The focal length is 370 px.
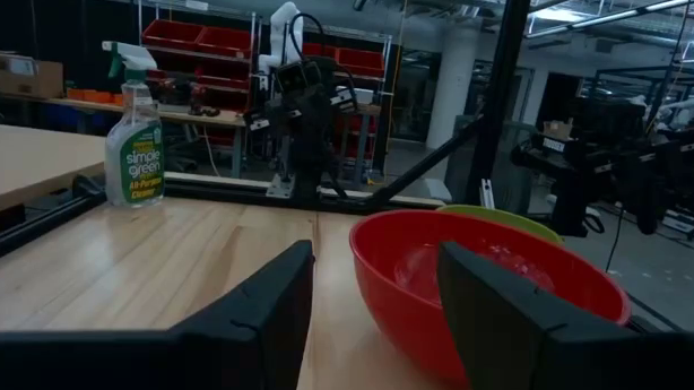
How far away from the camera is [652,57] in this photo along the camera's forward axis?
4.867 metres

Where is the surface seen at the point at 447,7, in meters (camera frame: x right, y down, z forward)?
(1.347, -2.528, 4.889)

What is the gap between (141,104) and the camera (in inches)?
24.88

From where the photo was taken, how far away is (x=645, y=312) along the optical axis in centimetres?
227.3

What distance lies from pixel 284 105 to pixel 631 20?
6.138 m

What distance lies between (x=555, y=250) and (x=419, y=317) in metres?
0.216

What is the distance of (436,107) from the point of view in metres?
5.127

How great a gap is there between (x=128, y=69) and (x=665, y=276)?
3.724 meters

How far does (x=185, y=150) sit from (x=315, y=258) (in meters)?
3.647

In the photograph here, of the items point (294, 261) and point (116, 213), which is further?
point (116, 213)

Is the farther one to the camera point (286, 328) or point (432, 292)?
point (432, 292)

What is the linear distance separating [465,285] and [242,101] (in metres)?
3.761

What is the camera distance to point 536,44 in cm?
511.1

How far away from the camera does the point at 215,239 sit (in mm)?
579

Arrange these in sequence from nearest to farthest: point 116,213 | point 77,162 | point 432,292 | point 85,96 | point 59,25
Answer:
1. point 432,292
2. point 116,213
3. point 77,162
4. point 85,96
5. point 59,25

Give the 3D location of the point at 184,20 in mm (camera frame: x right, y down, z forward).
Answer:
(-1903, -2042, 4283)

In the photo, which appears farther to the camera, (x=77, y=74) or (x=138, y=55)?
(x=77, y=74)

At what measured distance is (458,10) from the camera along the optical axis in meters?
4.920

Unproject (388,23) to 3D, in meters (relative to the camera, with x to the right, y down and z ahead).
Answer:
(0.560, -2.336, 4.954)

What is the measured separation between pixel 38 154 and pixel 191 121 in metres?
2.084

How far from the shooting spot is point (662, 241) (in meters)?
3.662

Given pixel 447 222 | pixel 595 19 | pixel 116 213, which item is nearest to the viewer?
pixel 447 222

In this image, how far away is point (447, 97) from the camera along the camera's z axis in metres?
5.063
